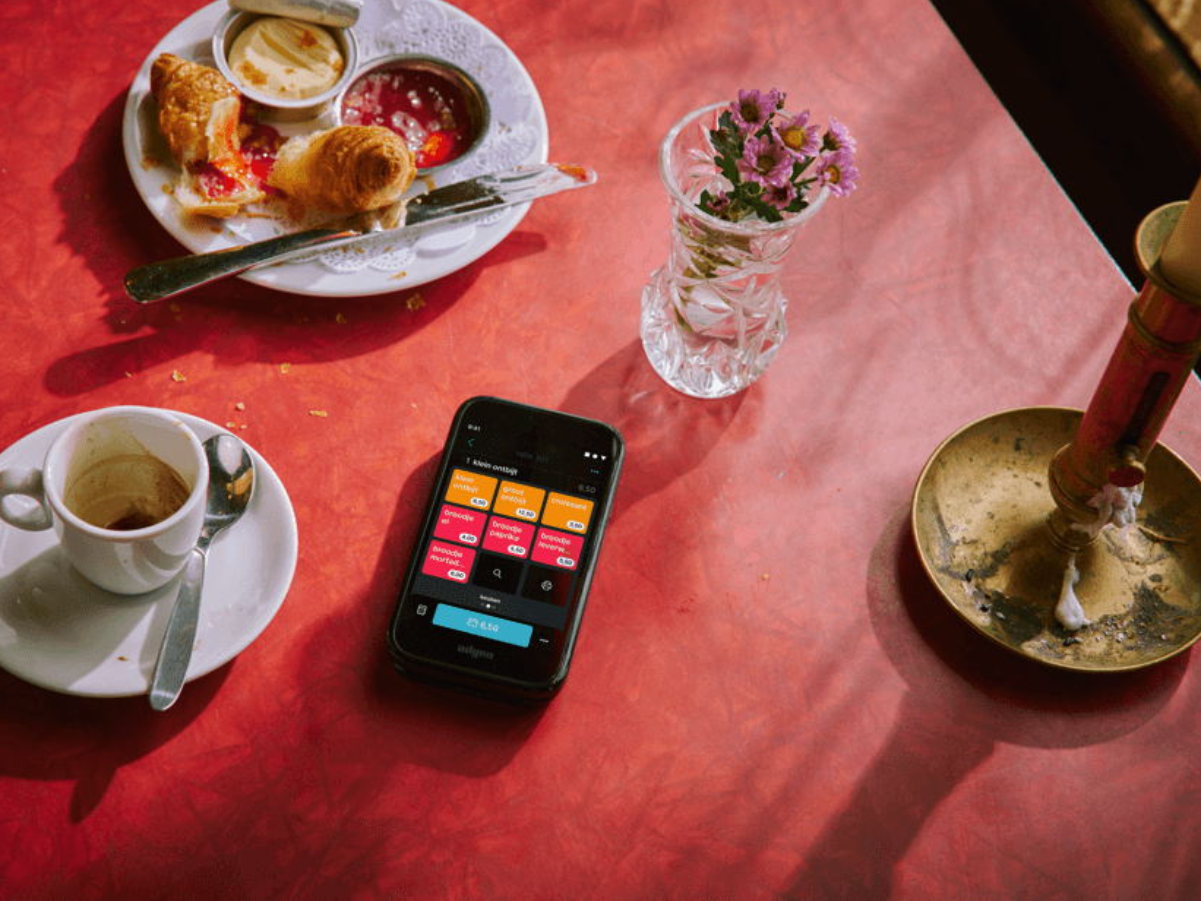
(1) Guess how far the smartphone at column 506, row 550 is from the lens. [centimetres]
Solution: About 52.8 centimetres
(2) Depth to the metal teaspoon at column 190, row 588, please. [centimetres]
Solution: About 50.4 centimetres
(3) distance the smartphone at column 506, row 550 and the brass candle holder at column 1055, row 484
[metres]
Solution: About 0.223 metres
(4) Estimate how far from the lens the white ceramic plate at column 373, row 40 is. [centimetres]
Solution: About 68.0 centimetres
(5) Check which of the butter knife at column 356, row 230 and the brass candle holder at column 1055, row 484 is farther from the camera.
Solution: The butter knife
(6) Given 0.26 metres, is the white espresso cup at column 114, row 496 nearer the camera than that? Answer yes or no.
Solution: No
